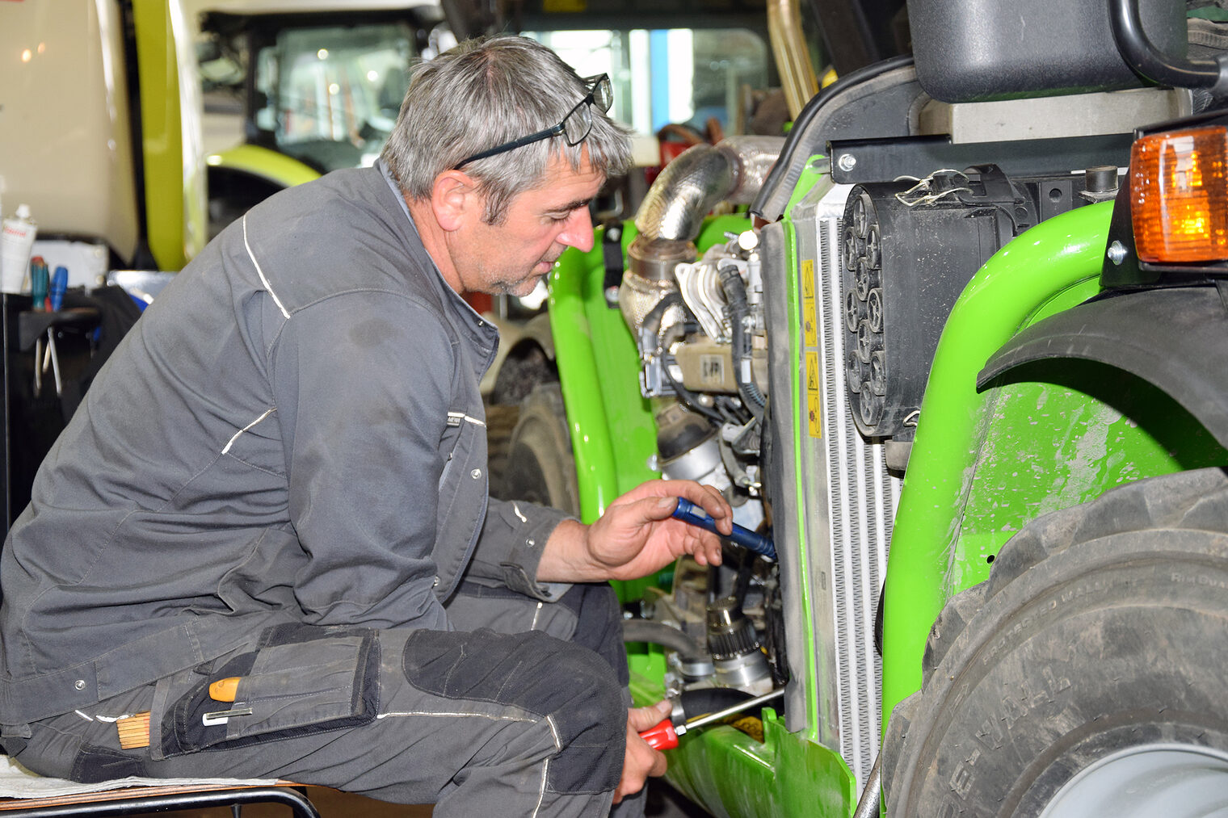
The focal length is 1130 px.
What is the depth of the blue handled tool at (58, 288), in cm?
344.1
